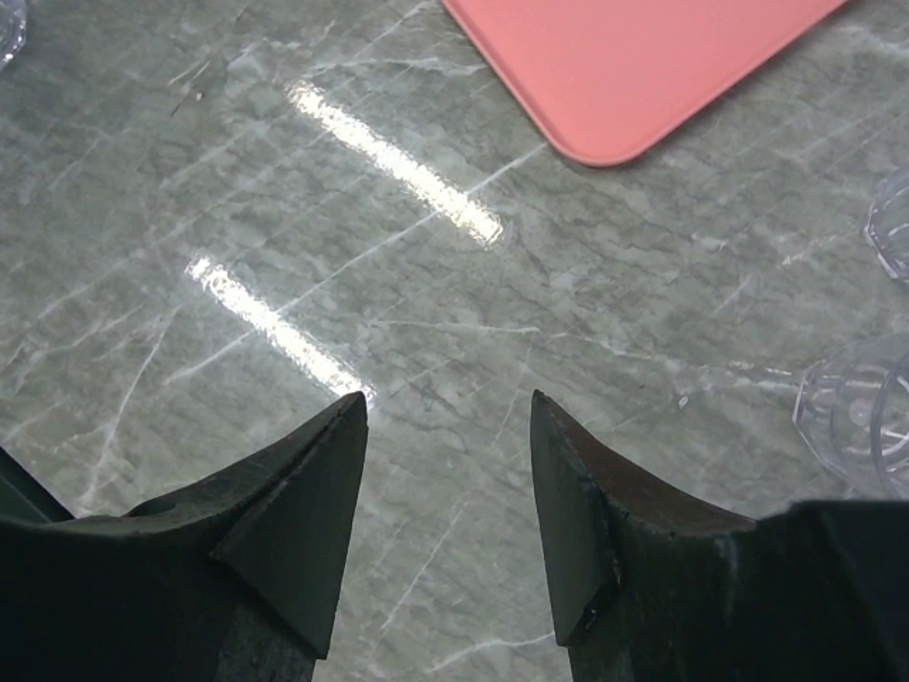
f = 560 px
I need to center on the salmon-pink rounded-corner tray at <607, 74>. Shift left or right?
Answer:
right
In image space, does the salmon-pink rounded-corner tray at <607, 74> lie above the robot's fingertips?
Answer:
yes
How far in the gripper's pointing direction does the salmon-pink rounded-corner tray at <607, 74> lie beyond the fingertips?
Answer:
21 cm
